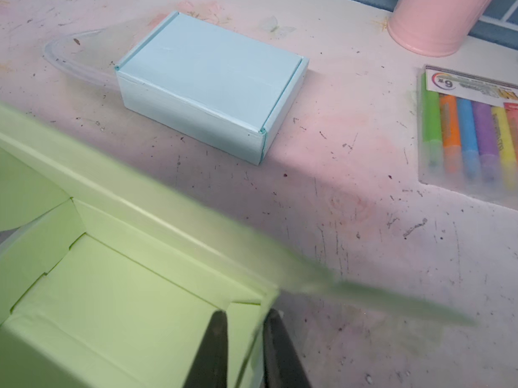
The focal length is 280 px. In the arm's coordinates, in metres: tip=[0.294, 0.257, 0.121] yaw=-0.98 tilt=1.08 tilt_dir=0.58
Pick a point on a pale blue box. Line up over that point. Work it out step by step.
Pale blue box: at (204, 79)
Spot straight below the gripper: (236, 351)
Error right in the image ≈ -0.029 m
Error up in the image ≈ 0.192 m
Image right, in the arm's axes = (cos(yaw), sin(yaw)) = (cos(-0.98), sin(-0.98)) = (0.557, -0.830)
Image up, in the arm's axes = (-sin(yaw), cos(yaw)) = (0.830, 0.557)
Move = error right × image right + error up × image up = -0.029 × (0.557, -0.830) + 0.192 × (0.830, 0.557) = (0.143, 0.131) m
Goal = tip + move = (0.294, 0.257) + (0.143, 0.131) = (0.437, 0.388) m
Distance to move = √(0.143² + 0.131²) = 0.194 m
Lined up before the move (within 0.02 m)? 0.194 ≥ 0.02, so no
